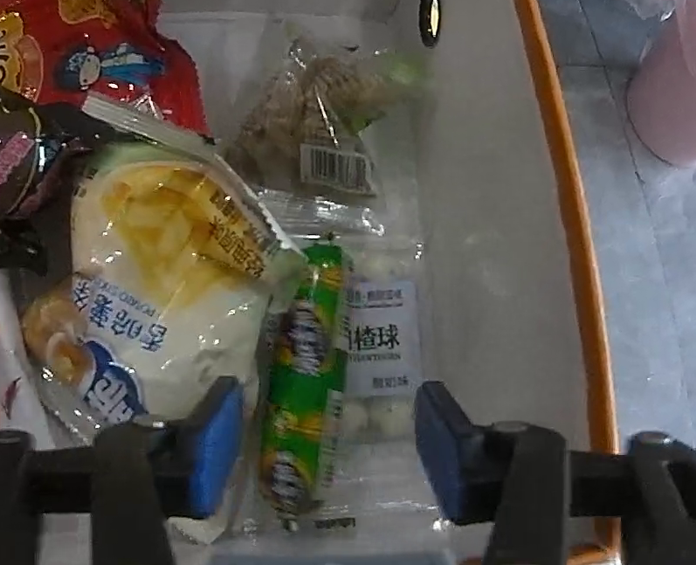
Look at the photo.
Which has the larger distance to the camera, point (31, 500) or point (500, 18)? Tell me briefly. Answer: Of the two, point (31, 500) and point (500, 18), the farther is point (500, 18).
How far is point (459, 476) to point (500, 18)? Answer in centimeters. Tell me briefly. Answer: Point (459, 476) and point (500, 18) sit about 12.9cm from each other.
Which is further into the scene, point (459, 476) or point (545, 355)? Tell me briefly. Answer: Of point (459, 476) and point (545, 355), the one with the larger depth is point (545, 355).
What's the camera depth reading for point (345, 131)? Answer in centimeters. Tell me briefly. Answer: The camera is separated from point (345, 131) by 21.1cm.
